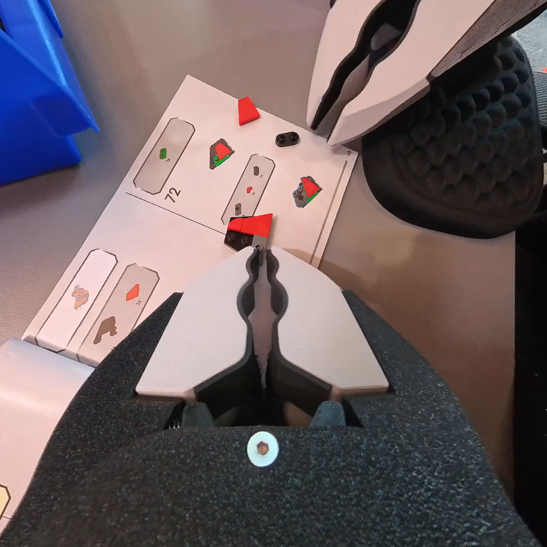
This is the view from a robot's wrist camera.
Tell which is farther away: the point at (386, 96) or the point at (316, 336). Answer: The point at (386, 96)
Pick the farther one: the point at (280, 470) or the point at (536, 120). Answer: The point at (536, 120)
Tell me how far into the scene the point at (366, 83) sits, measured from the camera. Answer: 137 mm
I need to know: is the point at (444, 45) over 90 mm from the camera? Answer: Yep
